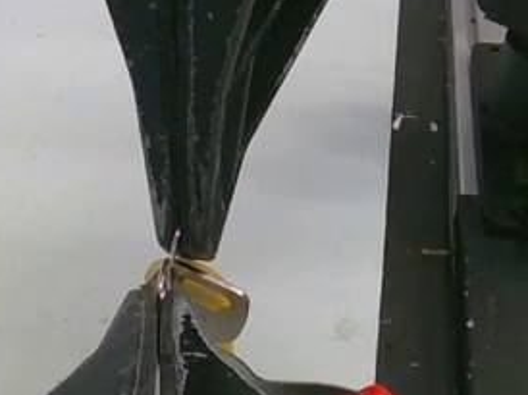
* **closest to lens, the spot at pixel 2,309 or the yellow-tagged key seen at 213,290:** the yellow-tagged key seen at 213,290
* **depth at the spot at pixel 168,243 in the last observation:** 16.3 cm
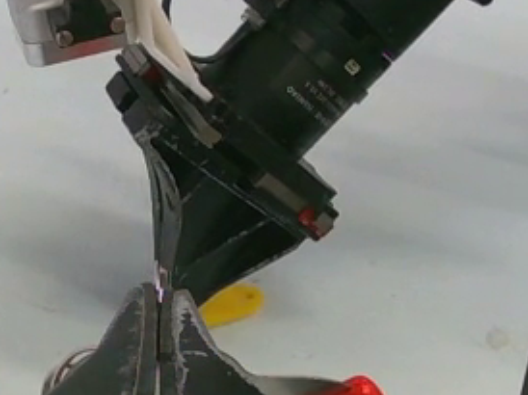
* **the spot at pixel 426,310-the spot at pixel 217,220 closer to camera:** the spot at pixel 217,220
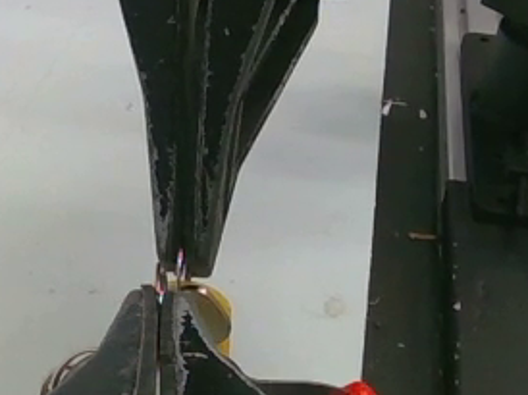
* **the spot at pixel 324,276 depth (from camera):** 39.4 cm
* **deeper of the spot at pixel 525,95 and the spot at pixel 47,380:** the spot at pixel 525,95
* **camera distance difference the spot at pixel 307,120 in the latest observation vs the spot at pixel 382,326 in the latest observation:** 11.9 cm
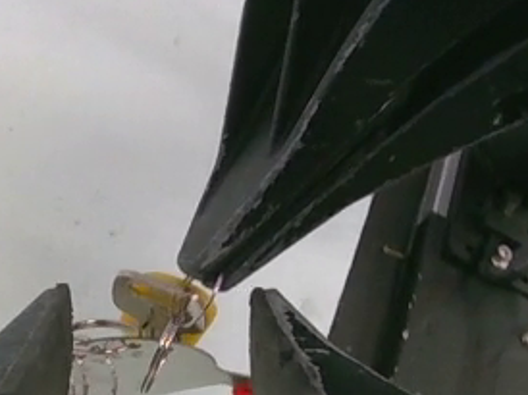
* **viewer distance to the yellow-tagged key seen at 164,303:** 18.4 cm
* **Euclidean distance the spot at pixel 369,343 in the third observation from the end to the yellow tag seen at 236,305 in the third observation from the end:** 6.8 cm
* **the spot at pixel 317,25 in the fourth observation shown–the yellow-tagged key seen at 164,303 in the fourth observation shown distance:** 7.5 cm
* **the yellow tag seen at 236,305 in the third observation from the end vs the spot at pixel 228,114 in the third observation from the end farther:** the yellow tag seen at 236,305 in the third observation from the end
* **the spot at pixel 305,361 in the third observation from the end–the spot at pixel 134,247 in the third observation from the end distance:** 11.5 cm
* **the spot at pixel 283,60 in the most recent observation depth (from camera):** 16.8 cm
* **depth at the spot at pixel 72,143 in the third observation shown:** 45.7 cm
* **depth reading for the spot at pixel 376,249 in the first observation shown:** 42.9 cm
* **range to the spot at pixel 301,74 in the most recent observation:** 16.7 cm
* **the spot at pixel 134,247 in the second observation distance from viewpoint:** 41.1 cm
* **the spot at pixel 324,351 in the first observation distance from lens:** 37.1 cm
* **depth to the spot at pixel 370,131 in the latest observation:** 15.6 cm
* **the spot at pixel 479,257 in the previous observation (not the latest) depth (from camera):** 41.0 cm
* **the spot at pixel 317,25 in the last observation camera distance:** 16.8 cm
